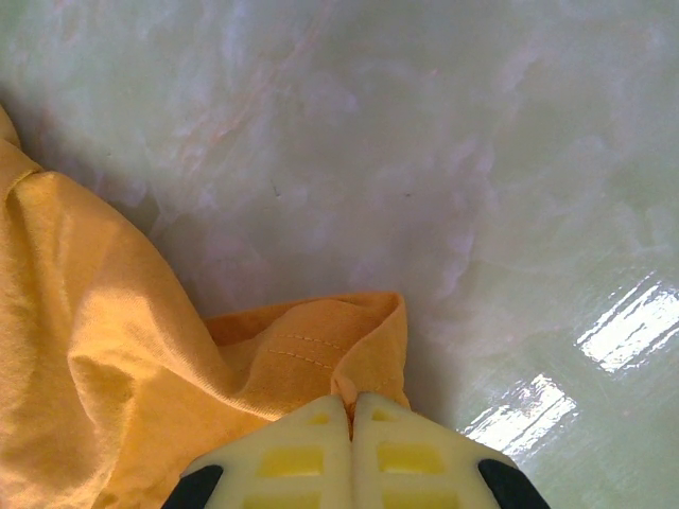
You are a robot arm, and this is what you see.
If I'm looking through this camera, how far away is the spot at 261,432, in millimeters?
Close to 75mm.
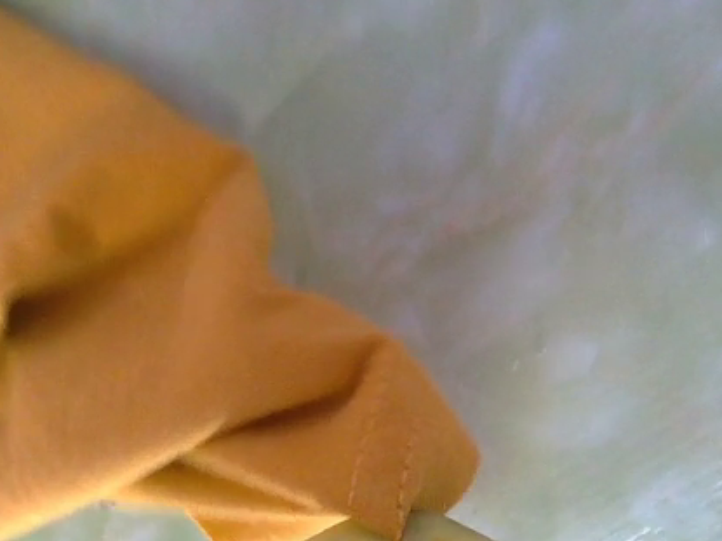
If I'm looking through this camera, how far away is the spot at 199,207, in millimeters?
Close to 151mm.
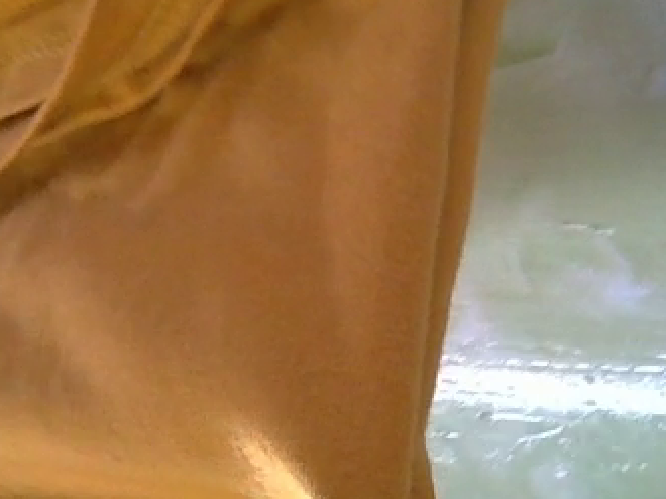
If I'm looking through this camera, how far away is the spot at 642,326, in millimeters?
Close to 166mm.
